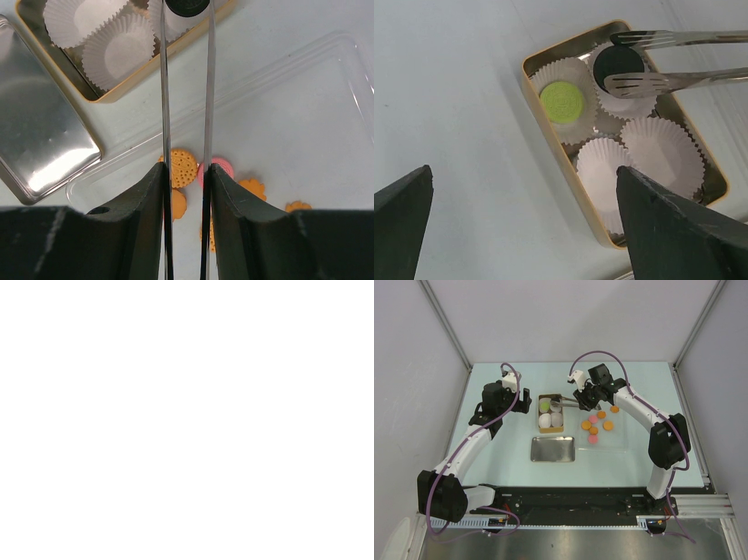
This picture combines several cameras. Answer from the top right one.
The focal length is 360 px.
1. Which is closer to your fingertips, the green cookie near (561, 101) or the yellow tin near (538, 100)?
the yellow tin
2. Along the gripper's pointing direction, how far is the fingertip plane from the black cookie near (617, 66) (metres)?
0.178 meters
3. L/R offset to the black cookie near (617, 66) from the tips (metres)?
0.087 meters to the right
